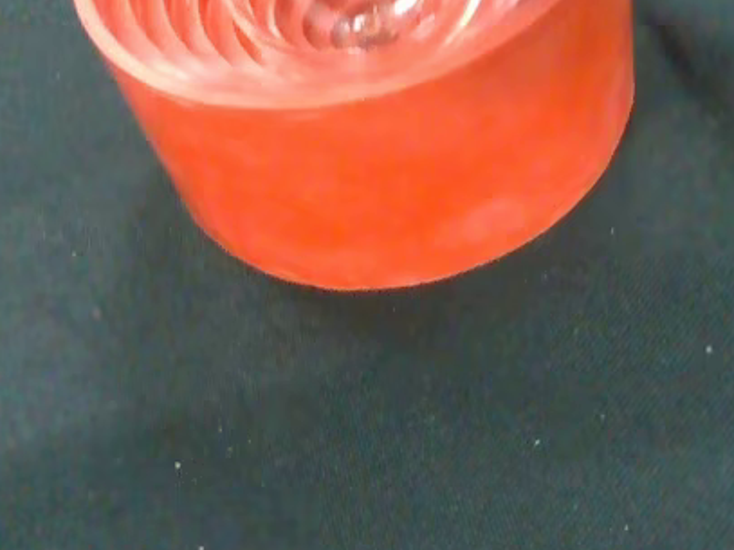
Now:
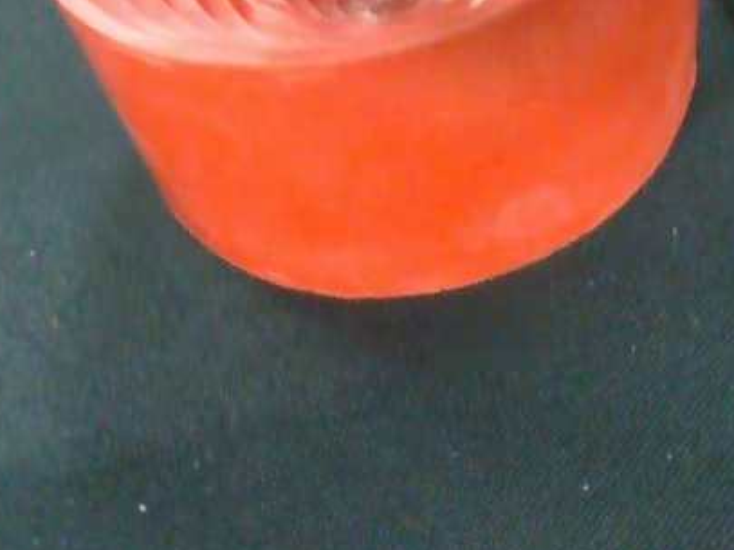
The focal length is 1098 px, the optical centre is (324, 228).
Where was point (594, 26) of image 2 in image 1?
[538, 73]
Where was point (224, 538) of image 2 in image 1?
[245, 488]
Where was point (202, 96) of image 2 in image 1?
[224, 132]
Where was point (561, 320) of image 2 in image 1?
[519, 307]
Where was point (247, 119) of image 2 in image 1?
[261, 151]
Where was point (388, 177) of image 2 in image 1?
[375, 194]
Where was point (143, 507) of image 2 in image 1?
[178, 465]
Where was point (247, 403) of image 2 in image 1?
[261, 379]
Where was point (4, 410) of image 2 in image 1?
[57, 387]
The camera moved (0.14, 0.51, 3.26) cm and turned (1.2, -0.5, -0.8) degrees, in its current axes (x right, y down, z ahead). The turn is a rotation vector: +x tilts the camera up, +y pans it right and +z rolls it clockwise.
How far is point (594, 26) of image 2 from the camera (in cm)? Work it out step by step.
Same point in image 1: (538, 73)
Lens distortion: small
Without the rotation = (538, 73) rotated by (-1.2, 0.5, 0.8) degrees = (549, 99)
Shift in y = 99 - 26 = 73 px
Pixels from centre = 99 - 228 = -129 px
Depth = (focal length * move down - pixels from centre * move ahead) / shift = (1098 * 0.51 - (-129) * 3.26) / 73 = (559.98 - (-420.54)) / 73 = 980.52 / 73 = 13.4 cm
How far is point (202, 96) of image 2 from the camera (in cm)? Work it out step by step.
Same point in image 1: (224, 132)
Lens distortion: small
Without the rotation = (224, 132) rotated by (-1.2, 0.5, 0.8) degrees = (235, 154)
Shift in y = 154 - 96 = 58 px
Pixels from centre = 154 - 228 = -74 px
Depth = (focal length * move down - pixels from centre * move ahead) / shift = (1098 * 0.51 - (-74) * 3.26) / 58 = (559.98 - (-241.24)) / 58 = 801.22 / 58 = 13.8 cm
